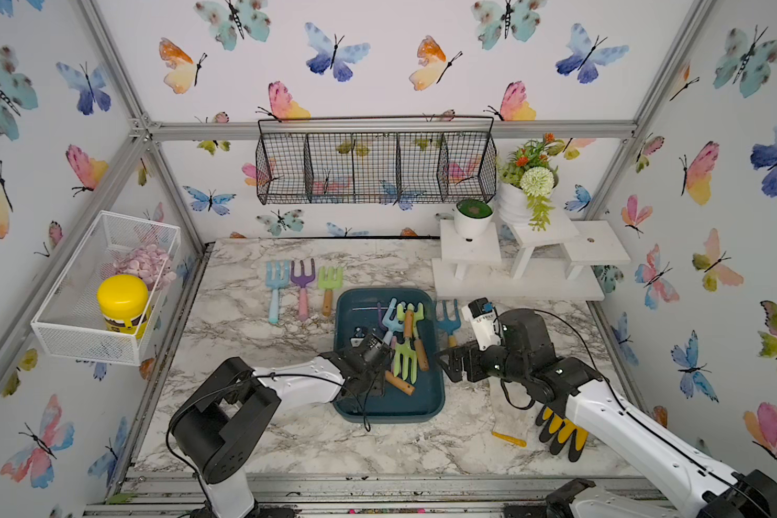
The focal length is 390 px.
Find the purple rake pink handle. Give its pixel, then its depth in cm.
(302, 295), 110.2 cm
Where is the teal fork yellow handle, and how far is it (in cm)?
(447, 323), 105.9 cm
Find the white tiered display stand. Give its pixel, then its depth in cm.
(546, 274), 113.2 cm
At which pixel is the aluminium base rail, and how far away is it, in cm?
(393, 516), 78.1 cm
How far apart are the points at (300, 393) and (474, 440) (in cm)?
48.4
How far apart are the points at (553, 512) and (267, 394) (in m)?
0.530
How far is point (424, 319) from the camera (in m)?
1.046
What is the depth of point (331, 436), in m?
0.871
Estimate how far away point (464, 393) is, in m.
0.934
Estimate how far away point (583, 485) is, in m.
0.672
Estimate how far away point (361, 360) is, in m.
0.739
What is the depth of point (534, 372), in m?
0.619
